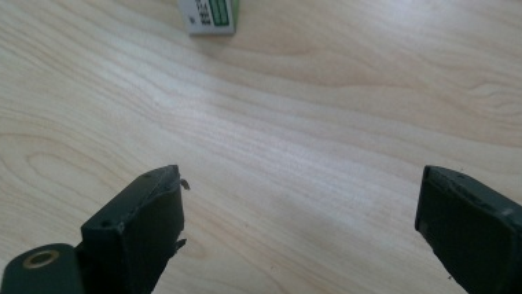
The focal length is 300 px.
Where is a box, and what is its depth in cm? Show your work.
Position in the image: (210, 15)
Edge pixels: (184, 17), (235, 17)
Span in pixels = 235 − 184 = 51 px
Actual span ≈ 2.7 cm
Depth = focal length × actual span / span in pixels = 300 × 2.7 / 51 = 15.9 cm
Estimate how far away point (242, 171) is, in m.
0.155
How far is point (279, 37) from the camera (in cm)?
17.5
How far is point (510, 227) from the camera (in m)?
0.062
